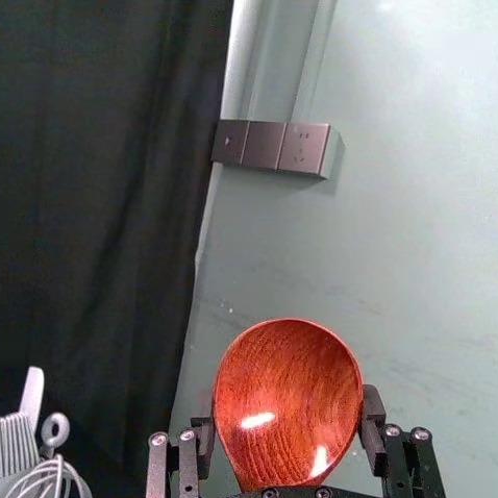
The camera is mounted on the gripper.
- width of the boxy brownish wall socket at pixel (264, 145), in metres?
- 0.086 metres wide.
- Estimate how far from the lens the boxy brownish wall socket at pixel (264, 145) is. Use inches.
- It's roughly 29.7 inches from the lens.
